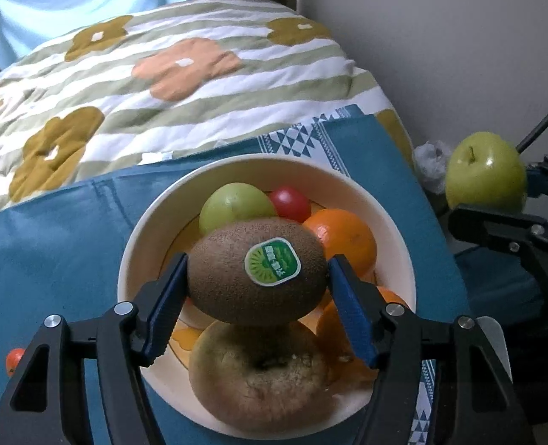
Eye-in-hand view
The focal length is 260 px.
Find a kiwi. Give the pixel, then the depth in mm.
column 228, row 275, 91 millimeters
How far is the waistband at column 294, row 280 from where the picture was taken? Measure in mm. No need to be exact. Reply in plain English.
I don't see the waistband anywhere in the frame.
Estimate how far from the lens the spot at pixel column 66, row 178 is. Measure in mm. No need to be exact. Reply in plain English.
Roughly 379 millimeters from the viewpoint.
